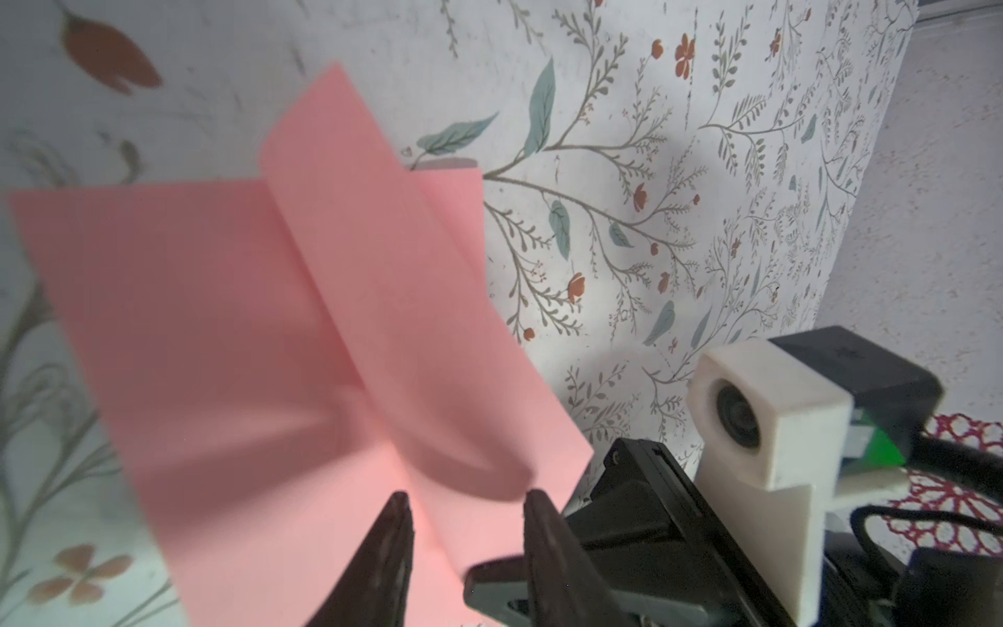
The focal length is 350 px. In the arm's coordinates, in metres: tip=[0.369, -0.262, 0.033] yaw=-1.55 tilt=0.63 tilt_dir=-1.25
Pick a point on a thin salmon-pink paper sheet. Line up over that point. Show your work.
Thin salmon-pink paper sheet: at (308, 371)
Where the gripper would land: (424, 459)
Gap right in the picture ≈ -0.029 m
Gap up in the picture ≈ 0.035 m
Picture right, in the arm's axes = (cos(yaw), sin(yaw)) = (cos(-1.55), sin(-1.55)) = (0.021, -1.000)
Picture up, in the arm's axes = (-sin(yaw), cos(yaw)) = (1.000, 0.021)
Move = gap right · picture right + gap up · picture up = -0.029 · (0.021, -1.000) + 0.035 · (1.000, 0.021) = (0.034, 0.030) m
Goal = tip + move = (0.369, -0.262) + (0.034, 0.030) = (0.403, -0.232) m
Distance to move = √(0.034² + 0.030²) = 0.045 m
Already lined up (within 0.02 m)? 0.045 ≥ 0.02, so no
